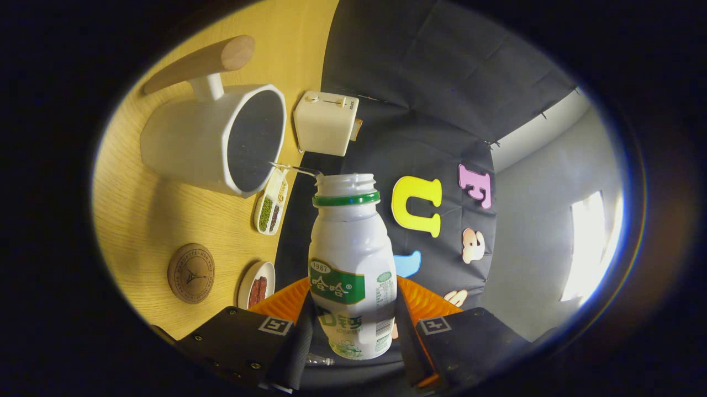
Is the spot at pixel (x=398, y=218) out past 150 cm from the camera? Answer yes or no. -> no
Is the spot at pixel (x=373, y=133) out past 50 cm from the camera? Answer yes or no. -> yes
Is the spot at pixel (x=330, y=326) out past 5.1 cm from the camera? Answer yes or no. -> yes
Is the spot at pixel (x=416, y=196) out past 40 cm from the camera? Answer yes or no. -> yes
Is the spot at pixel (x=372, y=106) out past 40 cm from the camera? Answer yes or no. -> yes
